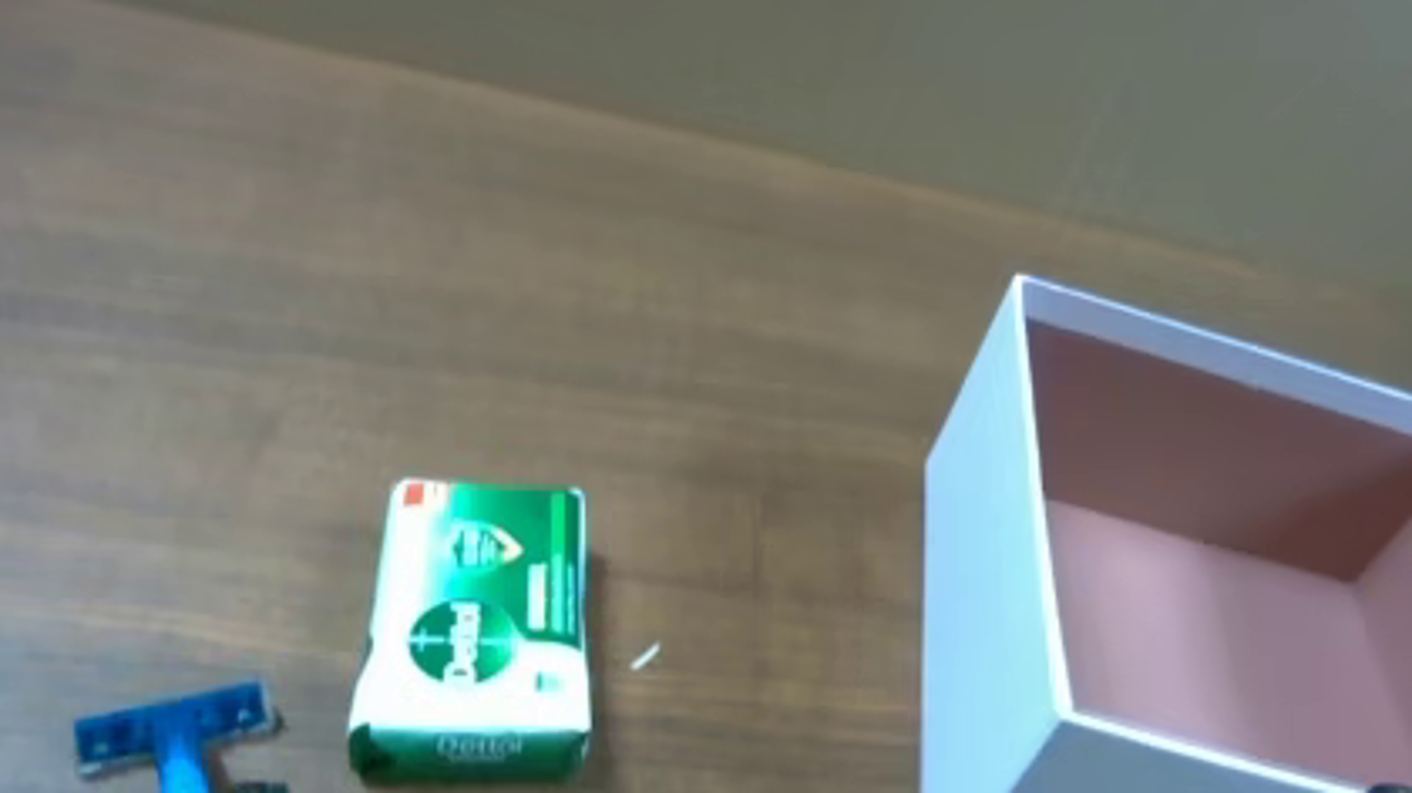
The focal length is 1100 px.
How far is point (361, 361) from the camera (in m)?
0.389
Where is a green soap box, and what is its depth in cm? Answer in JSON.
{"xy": [472, 683], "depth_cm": 27.2}
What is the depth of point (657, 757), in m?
0.303
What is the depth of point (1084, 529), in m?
0.431
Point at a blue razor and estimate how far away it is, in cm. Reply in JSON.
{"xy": [159, 734], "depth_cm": 25.5}
